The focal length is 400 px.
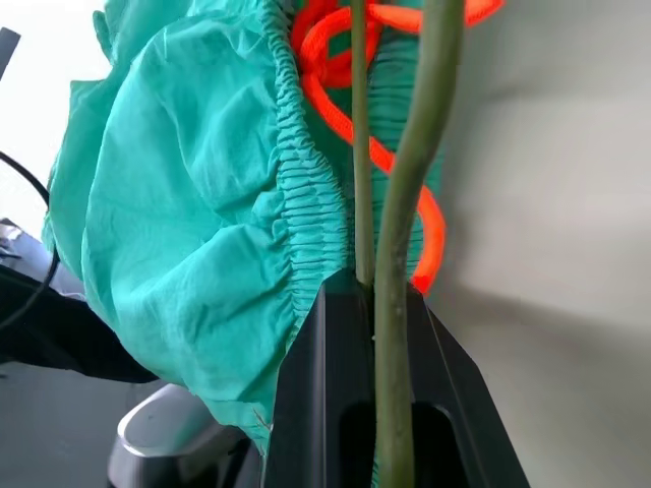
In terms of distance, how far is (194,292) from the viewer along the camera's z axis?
113 mm

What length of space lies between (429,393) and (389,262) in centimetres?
2.1

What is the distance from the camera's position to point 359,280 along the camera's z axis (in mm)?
79

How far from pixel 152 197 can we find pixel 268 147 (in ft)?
0.187

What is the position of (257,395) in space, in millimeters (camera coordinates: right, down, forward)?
(-18, 44, 116)

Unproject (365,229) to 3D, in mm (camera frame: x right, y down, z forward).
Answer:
(9, -3, 80)

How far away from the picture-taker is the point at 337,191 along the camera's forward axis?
98 millimetres

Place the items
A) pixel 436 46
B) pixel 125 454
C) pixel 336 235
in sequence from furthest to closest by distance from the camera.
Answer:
pixel 125 454, pixel 336 235, pixel 436 46

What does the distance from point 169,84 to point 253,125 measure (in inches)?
1.66

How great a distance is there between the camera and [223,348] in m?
0.114

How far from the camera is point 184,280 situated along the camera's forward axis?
4.44 inches

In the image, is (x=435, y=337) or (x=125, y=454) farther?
(x=125, y=454)

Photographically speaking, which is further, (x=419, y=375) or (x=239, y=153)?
(x=239, y=153)

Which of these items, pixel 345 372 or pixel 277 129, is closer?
pixel 345 372

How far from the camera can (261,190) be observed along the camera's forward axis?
11.1 centimetres

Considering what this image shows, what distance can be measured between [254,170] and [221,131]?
1.5cm

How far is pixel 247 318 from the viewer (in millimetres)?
111

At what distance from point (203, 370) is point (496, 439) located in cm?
8.5

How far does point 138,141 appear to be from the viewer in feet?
0.476

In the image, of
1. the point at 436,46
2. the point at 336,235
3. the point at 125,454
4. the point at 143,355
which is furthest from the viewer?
the point at 125,454

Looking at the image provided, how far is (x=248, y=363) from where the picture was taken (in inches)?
4.39

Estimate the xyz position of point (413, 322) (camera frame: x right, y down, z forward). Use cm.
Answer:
(1.6, 1.4, 7.0)
